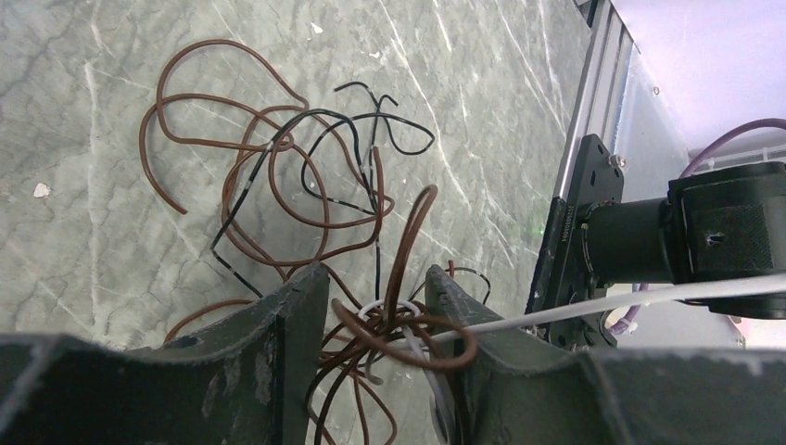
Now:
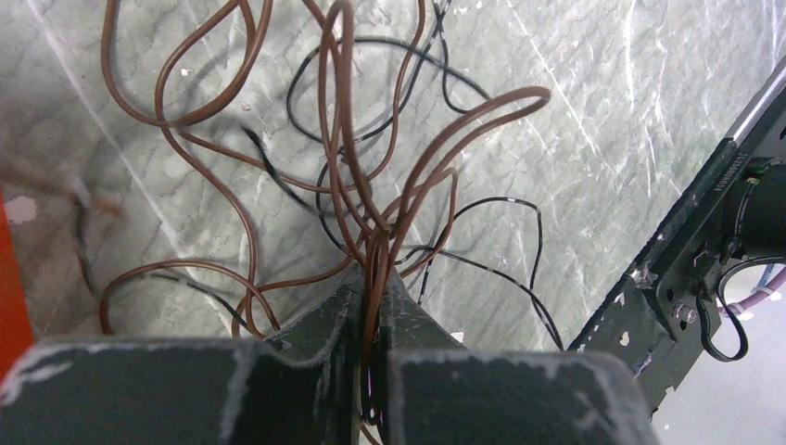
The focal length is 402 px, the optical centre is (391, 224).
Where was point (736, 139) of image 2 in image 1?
[562, 196]
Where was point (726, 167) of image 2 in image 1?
[563, 220]
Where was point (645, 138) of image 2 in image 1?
[490, 225]
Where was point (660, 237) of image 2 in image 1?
[536, 295]
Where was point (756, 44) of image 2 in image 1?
[545, 126]
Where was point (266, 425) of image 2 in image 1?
on the gripper
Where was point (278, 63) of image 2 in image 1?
[145, 299]
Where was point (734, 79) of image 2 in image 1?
[540, 155]
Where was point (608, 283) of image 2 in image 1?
hidden
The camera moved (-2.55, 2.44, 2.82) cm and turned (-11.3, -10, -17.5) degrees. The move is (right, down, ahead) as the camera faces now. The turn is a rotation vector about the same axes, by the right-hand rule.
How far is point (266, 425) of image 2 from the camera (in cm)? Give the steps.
Match in image 1: it moves with the camera, so can't triangulate
Depth ≈ 3.7 cm
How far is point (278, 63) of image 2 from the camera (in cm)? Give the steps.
Match in image 1: (145, 299)
Lens distortion: small
With the camera's turn undone = (145, 299) rotated by (11.3, 10, 17.5) degrees = (234, 156)
Disparity in y = 156 − 63 = 93 px
Pixels from centre = 156 − 224 = -68 px
Depth = (focal length × move down − pixels from centre × move ahead) / disparity = (402 × 2.44 − (-68) × 2.82) / 93 = (980.88 − (-191.76)) / 93 = 1172.64 / 93 = 12.6 cm
